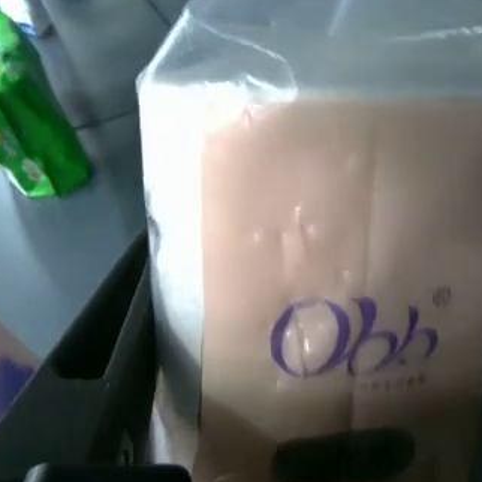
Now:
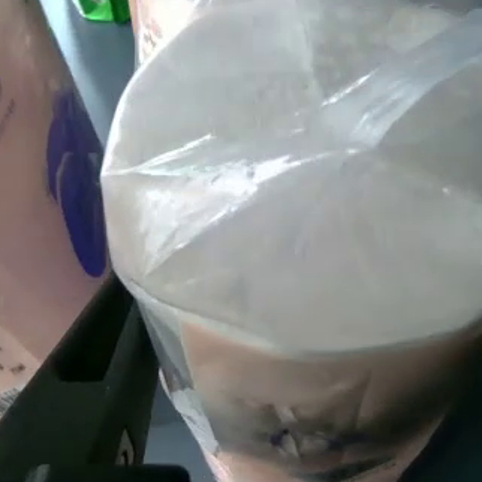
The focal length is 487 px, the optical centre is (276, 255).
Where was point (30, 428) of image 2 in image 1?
on the gripper
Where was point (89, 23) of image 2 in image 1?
[31, 200]
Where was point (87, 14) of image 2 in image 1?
[29, 192]
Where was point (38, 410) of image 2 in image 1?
on the gripper
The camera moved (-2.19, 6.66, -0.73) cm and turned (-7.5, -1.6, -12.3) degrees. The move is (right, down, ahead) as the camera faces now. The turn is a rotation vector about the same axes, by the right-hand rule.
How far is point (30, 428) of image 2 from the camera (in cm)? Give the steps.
In image 1: it moves with the camera, so can't triangulate
Depth ≈ 7.1 cm
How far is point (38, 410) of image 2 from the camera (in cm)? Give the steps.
In image 1: it moves with the camera, so can't triangulate
Depth ≈ 7.4 cm
